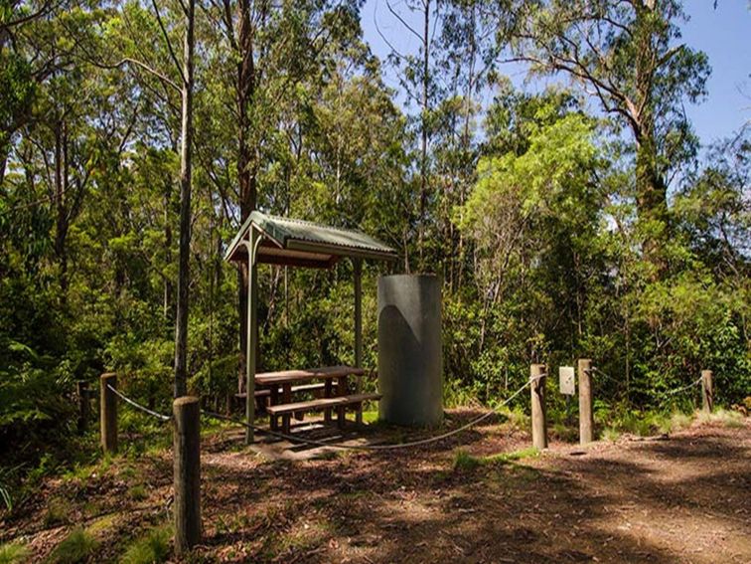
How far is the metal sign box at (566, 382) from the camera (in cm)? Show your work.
Edges: (567, 366), (567, 395)
Real size ≈ 32.2 cm
Apparent size = 395 - 366 = 29 px
Focal length ≈ 460 px
Distance from the camera = focal length * real size / apparent size = 460 * 32.2 / 29 = 510.8 cm
